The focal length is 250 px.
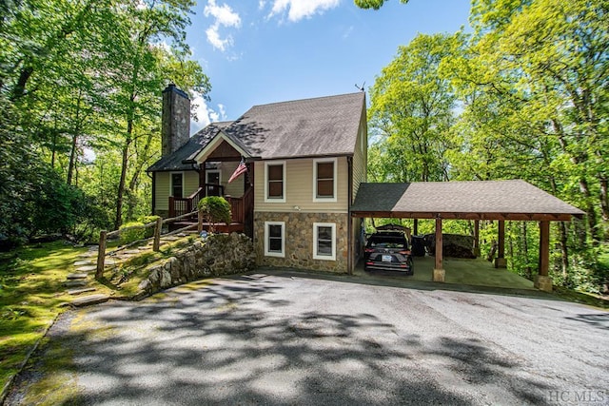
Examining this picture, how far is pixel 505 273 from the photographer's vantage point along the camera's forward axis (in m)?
11.7

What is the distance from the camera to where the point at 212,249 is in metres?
9.54

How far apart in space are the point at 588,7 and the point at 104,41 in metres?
22.0

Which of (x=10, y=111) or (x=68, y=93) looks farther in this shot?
(x=68, y=93)

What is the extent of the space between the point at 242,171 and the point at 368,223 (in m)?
29.1

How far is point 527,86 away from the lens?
484 inches

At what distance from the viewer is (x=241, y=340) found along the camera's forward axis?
425 centimetres

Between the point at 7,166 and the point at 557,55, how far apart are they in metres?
19.5

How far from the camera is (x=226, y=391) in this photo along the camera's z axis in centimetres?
295

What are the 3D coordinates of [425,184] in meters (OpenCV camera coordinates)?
(6.08, -0.91, 12.45)

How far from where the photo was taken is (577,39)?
10.3 meters

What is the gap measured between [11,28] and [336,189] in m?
14.4

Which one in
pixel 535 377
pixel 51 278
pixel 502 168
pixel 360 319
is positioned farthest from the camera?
pixel 502 168

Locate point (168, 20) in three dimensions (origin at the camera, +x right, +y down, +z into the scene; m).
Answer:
(-9.39, -12.65, 17.22)

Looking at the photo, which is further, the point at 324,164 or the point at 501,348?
the point at 324,164

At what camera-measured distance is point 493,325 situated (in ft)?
17.8

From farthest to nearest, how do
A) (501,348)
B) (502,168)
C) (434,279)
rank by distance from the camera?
(502,168) → (434,279) → (501,348)

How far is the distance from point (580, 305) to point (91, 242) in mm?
20514

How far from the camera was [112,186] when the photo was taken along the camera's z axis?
1909cm

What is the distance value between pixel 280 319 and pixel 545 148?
17.2 m

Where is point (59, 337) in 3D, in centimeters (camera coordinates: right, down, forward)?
(-406, 222, 412)

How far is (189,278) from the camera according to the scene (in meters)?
8.28

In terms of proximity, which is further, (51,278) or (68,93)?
(68,93)
